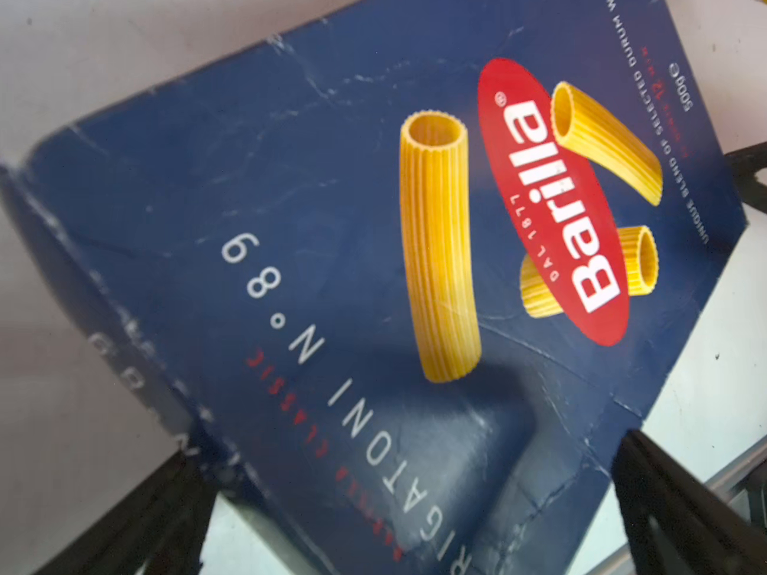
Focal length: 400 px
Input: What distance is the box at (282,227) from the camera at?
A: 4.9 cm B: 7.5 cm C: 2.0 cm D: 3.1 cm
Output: B
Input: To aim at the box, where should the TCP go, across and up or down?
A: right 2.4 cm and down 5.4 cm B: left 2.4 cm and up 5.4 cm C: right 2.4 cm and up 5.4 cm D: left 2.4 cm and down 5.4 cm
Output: B
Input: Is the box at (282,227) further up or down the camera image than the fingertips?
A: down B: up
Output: B
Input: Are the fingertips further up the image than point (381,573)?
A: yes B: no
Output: A
